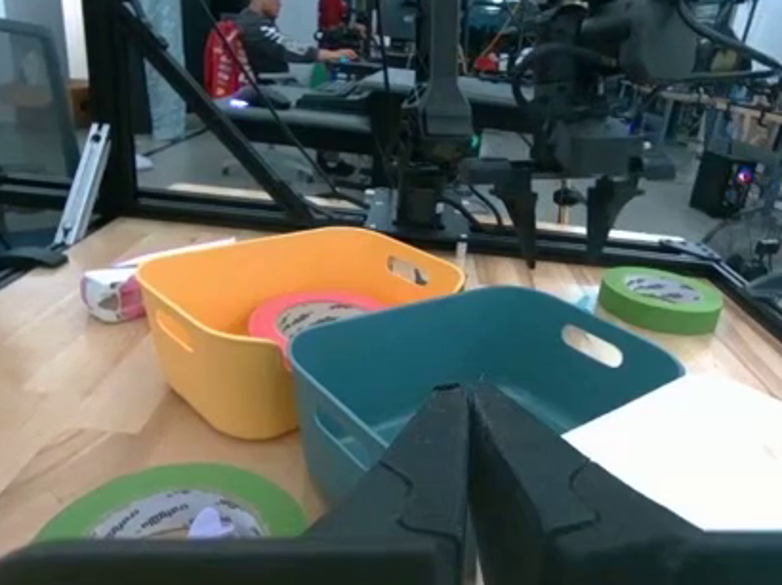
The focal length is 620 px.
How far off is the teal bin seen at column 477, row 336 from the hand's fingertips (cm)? Looks like 32.7 cm.
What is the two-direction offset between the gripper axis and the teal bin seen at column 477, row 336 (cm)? It's 3.6 cm to the right and 11.9 cm down.
